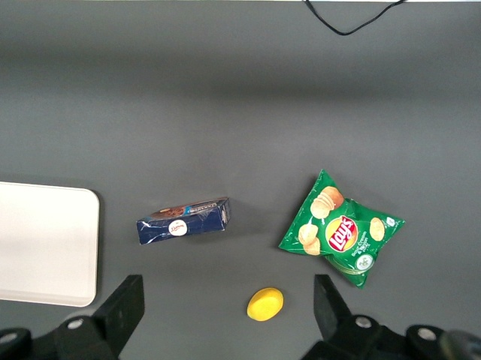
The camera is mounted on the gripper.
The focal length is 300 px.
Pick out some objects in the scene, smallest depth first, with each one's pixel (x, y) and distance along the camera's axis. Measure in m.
1. blue cookie box: [204, 217], 0.462 m
2. green chip bag: [351, 235], 0.556 m
3. yellow lemon: [265, 304], 0.594 m

